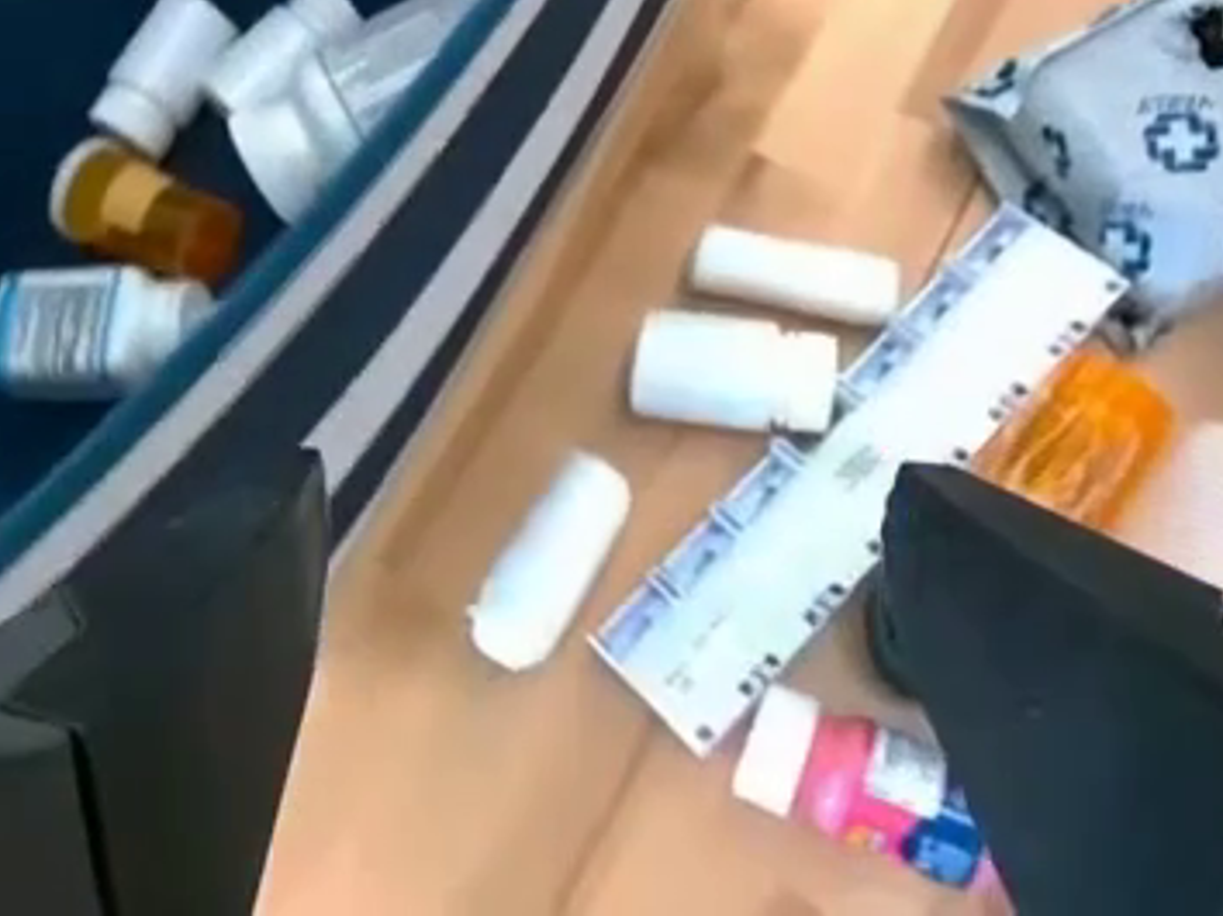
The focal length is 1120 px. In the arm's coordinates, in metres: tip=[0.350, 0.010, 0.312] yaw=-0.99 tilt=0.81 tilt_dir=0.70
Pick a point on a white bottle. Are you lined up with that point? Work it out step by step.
White bottle: pixel (547, 554)
Where the gripper would land if lowered straight down: (652, 749)
Offset right in the picture: about -0.033 m
Offset up in the picture: about 0.065 m
Picture right, in the arm's axes = (cos(yaw), sin(yaw)) = (cos(-0.99), sin(-0.99)) = (0.549, -0.836)
Picture up, in the arm's axes = (-sin(yaw), cos(yaw)) = (0.836, 0.549)
Move = offset right * picture right + offset up * picture up = -0.033 * (0.549, -0.836) + 0.065 * (0.836, 0.549) = (0.036, 0.063) m
Goal = tip + move = (0.350, 0.010) + (0.036, 0.063) = (0.386, 0.073) m
Distance to move = sqrt(0.036^2 + 0.063^2) = 0.073 m
Lined up (within 0.02 m)? 0.073 >= 0.02, so no
